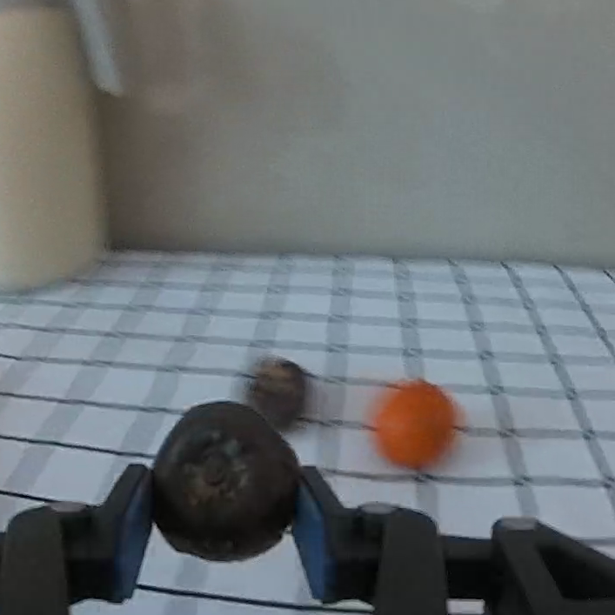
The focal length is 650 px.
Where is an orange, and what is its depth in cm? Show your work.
Location: (415, 417)
Endpoints: (404, 465), (425, 381)
Size in pixels = sqrt((425 - 404)**2 + (465 - 381)**2) = 87 px
Real size ~ 4.1 cm
Depth = focal length * real size / size in pixels = 650 * 4.1 / 87 = 30.6 cm
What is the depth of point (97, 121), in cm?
53.8
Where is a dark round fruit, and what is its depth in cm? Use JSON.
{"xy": [222, 471], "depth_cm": 13.3}
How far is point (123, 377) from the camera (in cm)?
38.1
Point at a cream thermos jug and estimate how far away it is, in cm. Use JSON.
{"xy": [23, 31], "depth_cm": 42.1}
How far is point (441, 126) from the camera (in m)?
0.486
